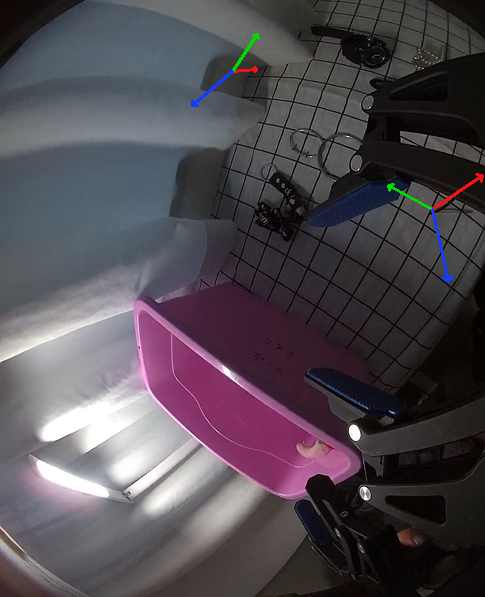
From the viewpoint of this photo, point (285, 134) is 276 mm away.
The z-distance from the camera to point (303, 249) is 329 mm.
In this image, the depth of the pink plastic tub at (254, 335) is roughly 294 mm.
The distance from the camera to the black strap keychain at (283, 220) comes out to 310 mm.
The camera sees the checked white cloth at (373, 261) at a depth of 277 mm.
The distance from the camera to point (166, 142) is 218 mm.
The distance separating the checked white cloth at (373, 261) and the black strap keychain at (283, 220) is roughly 137 mm.
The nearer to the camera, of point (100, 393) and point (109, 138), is point (109, 138).
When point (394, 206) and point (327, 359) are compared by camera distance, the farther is point (327, 359).
